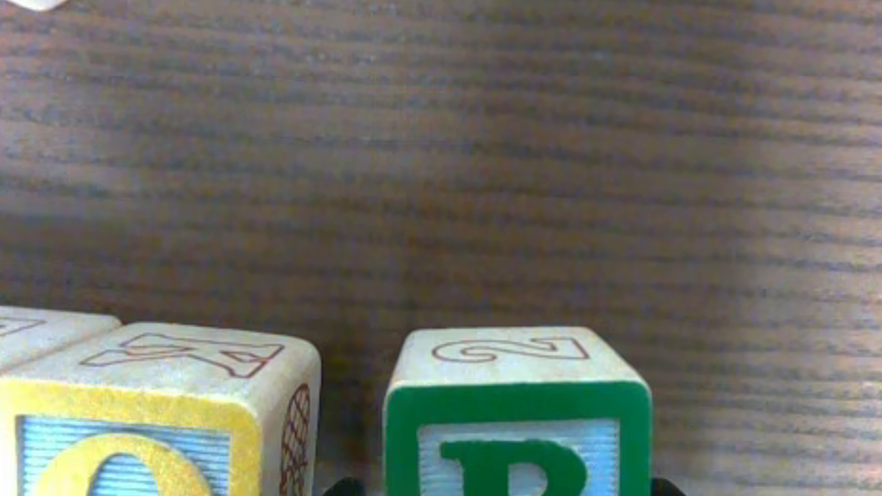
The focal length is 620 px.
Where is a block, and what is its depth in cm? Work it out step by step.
Position in the image: (519, 403)
Edge pixels: (387, 479), (647, 473)
Size in the image = sqrt((647 - 387)^2 + (479 - 473)^2) = 260 px
True size ≈ 3.0 cm
Depth = focal length * true size / size in the image = 620 * 3.0 / 260 = 7.2 cm
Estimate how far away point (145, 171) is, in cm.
9.1
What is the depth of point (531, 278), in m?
0.097
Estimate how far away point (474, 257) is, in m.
0.096
